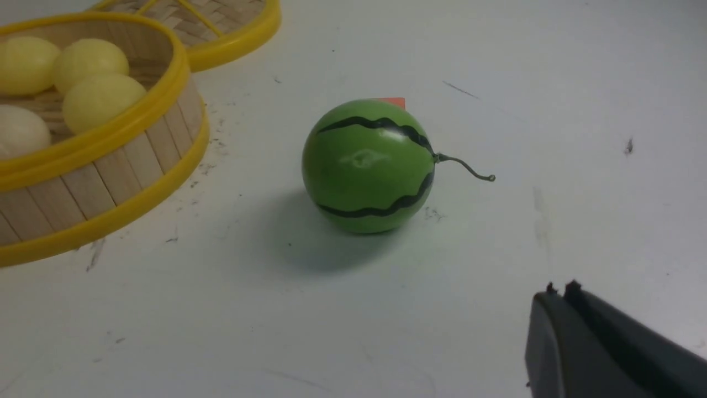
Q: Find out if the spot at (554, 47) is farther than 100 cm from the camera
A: nope
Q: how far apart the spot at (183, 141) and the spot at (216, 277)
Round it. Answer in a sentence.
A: The Euclidean distance from the spot at (183, 141) to the spot at (216, 277) measures 11 cm.
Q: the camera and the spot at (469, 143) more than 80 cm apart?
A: nope
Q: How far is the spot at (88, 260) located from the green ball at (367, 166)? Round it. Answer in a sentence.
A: The segment joining the spot at (88, 260) and the green ball at (367, 166) has a length of 18 cm.
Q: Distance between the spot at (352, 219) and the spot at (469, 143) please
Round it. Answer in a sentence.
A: Measured point to point, the spot at (352, 219) and the spot at (469, 143) are 13 cm apart.
